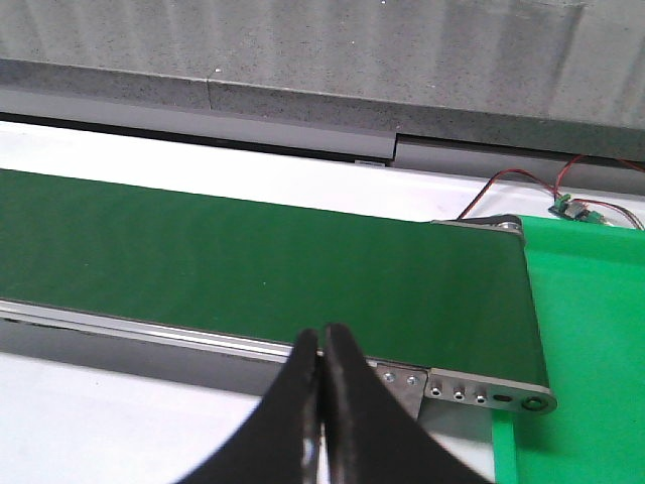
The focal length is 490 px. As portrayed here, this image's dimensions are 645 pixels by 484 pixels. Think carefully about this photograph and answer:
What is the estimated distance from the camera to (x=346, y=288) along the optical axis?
0.376 meters

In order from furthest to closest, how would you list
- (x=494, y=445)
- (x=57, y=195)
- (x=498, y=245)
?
(x=57, y=195) > (x=498, y=245) > (x=494, y=445)

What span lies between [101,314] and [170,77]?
0.332m

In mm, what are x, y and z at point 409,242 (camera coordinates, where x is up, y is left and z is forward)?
(-10, -76, 415)

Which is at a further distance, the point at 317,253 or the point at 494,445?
the point at 317,253

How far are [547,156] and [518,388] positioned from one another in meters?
0.342

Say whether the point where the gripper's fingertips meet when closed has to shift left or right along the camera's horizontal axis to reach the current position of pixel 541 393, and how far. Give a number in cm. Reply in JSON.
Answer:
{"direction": "right", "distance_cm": 13.6}

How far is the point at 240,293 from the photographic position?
0.369 metres

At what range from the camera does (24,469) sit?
33.9 centimetres

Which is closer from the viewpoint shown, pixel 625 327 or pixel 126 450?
pixel 126 450

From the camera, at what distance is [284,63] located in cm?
61.8

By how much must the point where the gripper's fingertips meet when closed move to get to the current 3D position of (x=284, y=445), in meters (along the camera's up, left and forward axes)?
(0.002, 0.008, -0.048)

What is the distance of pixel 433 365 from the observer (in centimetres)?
32.7

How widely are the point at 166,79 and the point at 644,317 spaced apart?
1.801 feet

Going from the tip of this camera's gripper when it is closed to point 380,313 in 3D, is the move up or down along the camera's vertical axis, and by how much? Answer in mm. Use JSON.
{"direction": "down", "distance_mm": 28}

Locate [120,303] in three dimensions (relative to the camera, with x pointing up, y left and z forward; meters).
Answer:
(-0.052, 0.144, 0.360)

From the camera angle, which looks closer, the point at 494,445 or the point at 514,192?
the point at 494,445

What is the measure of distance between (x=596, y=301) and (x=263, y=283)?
30.5 centimetres

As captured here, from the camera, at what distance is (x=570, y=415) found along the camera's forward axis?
0.371m

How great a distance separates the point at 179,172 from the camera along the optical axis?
0.600 metres

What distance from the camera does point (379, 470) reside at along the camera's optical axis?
0.204 feet

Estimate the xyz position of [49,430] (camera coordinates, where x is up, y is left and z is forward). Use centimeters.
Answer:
(-14.4, 19.4, 36.0)

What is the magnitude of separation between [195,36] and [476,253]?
489 mm

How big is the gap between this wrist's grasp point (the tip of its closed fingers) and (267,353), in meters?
0.234

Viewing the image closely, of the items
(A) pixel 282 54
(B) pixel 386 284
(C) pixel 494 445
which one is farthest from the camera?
(A) pixel 282 54

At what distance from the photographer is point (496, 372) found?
323mm

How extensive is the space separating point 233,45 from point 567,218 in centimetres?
46.0
